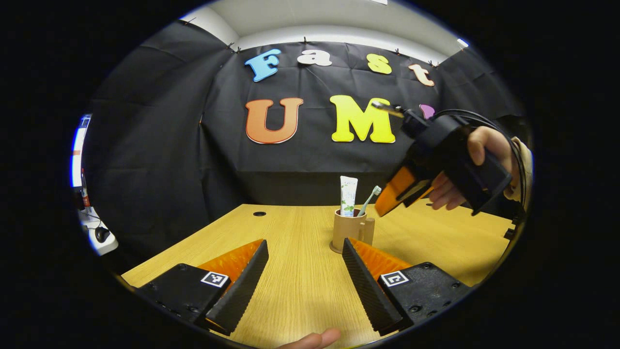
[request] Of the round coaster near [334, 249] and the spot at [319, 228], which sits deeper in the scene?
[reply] spot at [319, 228]
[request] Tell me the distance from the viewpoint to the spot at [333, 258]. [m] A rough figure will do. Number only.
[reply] 0.34
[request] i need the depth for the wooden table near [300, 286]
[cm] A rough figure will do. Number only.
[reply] 23
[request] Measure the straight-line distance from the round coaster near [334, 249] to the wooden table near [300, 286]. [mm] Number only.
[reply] 158
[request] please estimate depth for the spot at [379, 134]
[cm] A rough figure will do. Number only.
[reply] 75
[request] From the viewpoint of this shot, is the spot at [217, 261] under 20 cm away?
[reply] yep
